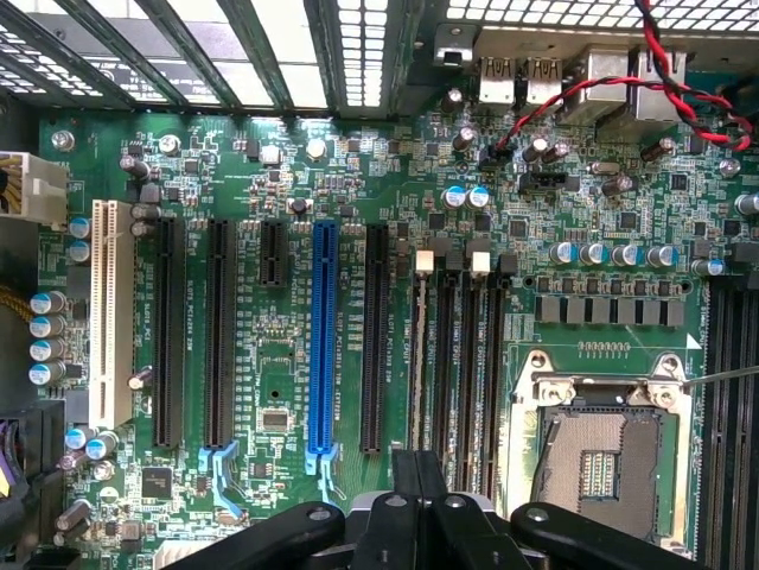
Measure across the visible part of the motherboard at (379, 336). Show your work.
Actual size: about 27.4 cm
Endpoints: (35, 341), (712, 332)
Size in the image = sqrt((712 - 35)^2 + (341 - 332)^2) = 677 px
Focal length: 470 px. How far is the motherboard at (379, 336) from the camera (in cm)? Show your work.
Depth = focal length * actual size / size in the image = 470 * 27.4 / 677 = 19.0 cm
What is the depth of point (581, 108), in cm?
17.2
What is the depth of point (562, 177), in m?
0.183
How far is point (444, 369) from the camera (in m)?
0.191
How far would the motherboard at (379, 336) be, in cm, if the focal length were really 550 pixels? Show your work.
Depth = focal length * actual size / size in the image = 550 * 27.4 / 677 = 22.3 cm
